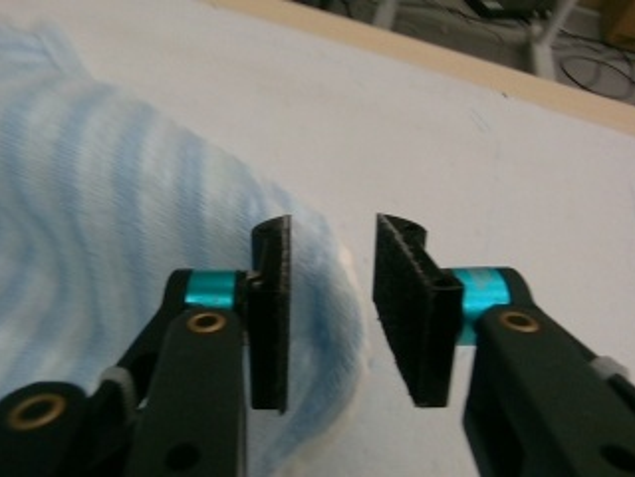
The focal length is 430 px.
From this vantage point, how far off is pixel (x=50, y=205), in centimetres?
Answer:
13.3 cm.
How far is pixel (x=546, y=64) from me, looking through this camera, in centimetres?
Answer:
154.1 cm.
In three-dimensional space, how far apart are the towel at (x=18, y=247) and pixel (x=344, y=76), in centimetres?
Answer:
19.3 cm.
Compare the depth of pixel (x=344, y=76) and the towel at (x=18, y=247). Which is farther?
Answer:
Pixel (x=344, y=76).
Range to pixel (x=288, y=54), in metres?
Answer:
0.265 m.
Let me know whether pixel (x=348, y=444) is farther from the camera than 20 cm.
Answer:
No.
